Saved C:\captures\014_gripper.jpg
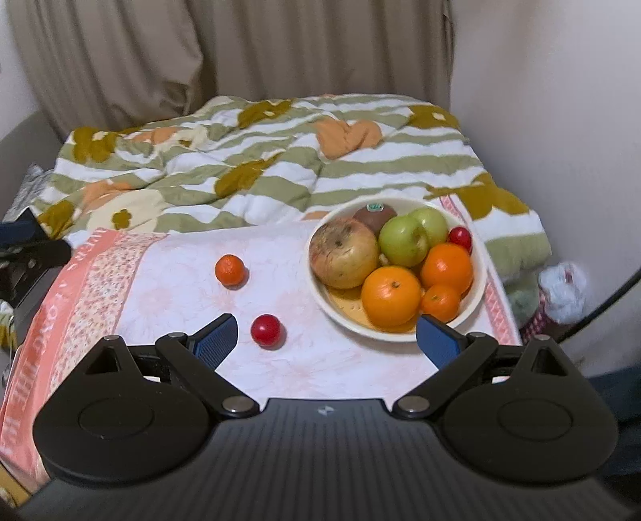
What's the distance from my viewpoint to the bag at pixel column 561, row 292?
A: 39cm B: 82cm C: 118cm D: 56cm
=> D
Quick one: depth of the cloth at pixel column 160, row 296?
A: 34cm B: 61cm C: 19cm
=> A
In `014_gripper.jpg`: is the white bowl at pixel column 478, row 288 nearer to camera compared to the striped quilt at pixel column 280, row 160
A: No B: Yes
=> B
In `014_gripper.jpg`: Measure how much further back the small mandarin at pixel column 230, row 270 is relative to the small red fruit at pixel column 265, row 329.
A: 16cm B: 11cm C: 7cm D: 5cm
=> D
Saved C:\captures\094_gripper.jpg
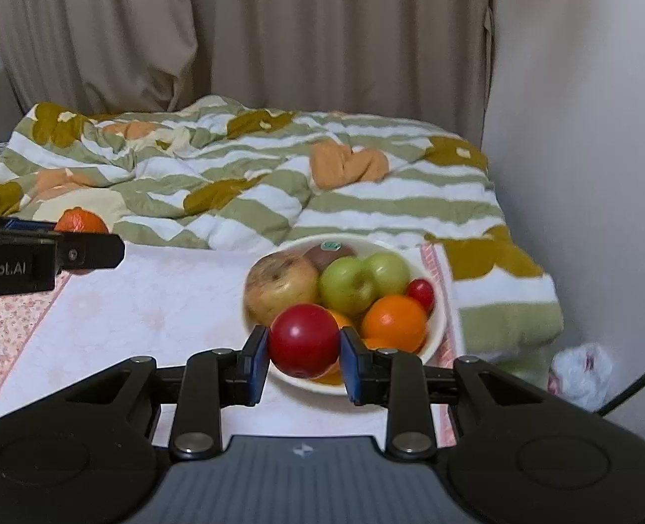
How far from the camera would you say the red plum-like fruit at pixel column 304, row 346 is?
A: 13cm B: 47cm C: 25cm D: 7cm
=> A
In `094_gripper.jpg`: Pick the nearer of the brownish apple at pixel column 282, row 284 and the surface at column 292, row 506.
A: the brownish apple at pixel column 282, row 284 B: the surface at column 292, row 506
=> B
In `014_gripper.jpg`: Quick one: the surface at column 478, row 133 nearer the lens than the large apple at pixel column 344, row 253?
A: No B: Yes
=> A
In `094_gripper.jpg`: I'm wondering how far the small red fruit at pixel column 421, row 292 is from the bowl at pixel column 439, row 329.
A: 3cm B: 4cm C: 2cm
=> B
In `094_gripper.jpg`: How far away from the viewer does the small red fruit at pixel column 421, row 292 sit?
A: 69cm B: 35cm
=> B
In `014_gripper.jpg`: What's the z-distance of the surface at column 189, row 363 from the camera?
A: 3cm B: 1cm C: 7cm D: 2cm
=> C
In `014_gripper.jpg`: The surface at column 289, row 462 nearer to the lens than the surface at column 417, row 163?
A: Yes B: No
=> A
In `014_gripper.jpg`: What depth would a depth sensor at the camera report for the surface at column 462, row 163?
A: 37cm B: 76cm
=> B
